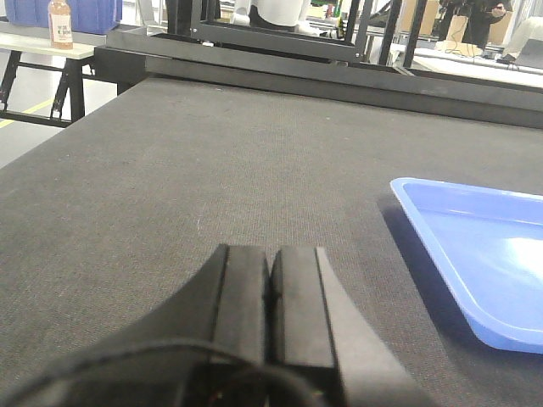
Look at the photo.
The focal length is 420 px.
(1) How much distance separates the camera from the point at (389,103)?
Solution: Close to 38 inches.
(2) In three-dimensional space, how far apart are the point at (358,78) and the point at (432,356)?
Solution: roughly 30 inches
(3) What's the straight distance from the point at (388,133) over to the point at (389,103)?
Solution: roughly 8 inches
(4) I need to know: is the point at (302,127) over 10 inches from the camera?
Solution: yes
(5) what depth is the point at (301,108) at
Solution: It's 34 inches away.
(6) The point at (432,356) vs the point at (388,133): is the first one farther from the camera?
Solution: no
